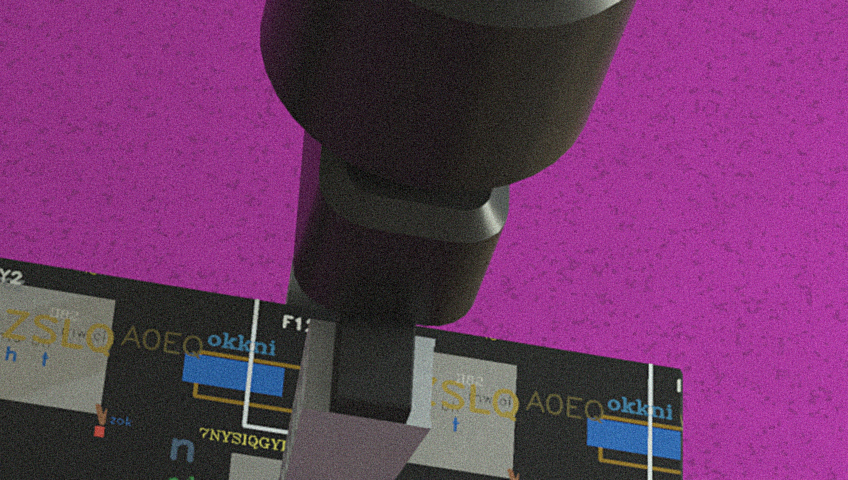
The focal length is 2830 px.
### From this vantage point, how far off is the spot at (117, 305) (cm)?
around 63.5 cm

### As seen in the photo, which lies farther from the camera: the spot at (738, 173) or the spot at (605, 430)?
the spot at (738, 173)

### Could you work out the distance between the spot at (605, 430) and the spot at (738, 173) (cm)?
around 136.6 cm

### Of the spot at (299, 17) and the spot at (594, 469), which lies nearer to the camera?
the spot at (299, 17)

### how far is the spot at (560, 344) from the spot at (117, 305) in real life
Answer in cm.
around 129.3 cm

